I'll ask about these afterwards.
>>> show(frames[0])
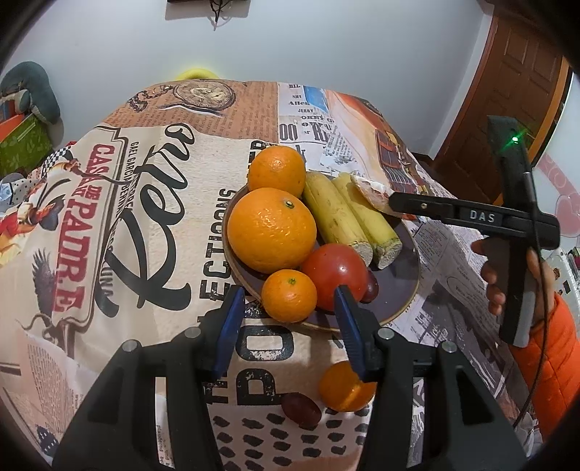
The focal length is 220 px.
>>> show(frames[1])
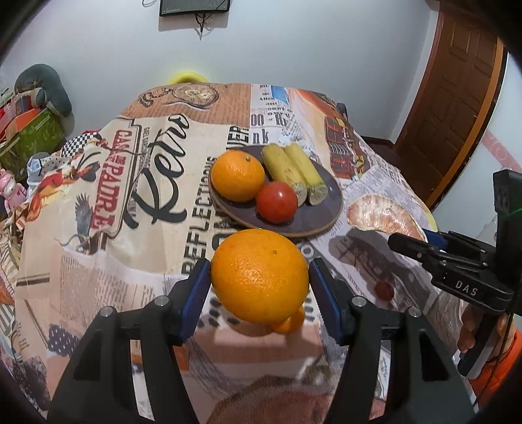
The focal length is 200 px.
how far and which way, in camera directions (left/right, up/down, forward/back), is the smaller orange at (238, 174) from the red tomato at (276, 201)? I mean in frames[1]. 1.7 in left, 1.2 in up, 0.2 in forward.
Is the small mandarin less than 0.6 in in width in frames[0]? No.
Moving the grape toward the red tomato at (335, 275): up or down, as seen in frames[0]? Up.
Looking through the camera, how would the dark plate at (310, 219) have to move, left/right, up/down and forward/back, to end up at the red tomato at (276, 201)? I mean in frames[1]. 1.8 in left, 0.9 in up, 1.3 in back.
